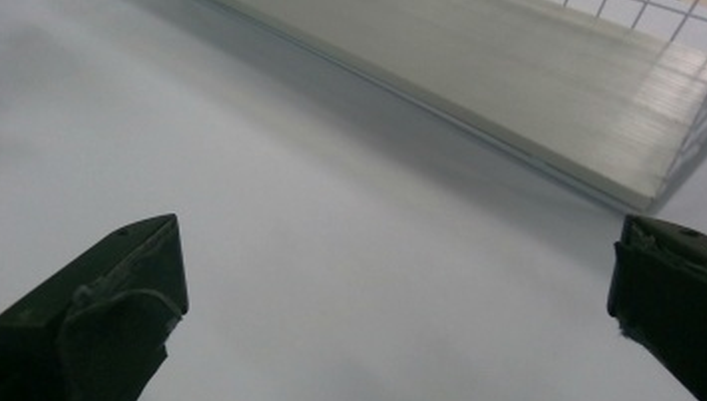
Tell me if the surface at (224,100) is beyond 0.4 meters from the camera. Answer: No
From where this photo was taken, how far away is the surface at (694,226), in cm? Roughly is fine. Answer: 21 centimeters
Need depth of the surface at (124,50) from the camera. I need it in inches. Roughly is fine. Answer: 12 inches
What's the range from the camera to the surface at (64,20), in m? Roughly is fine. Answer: 0.34 meters
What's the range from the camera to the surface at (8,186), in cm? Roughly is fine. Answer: 24 centimeters
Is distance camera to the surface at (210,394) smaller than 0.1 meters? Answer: No
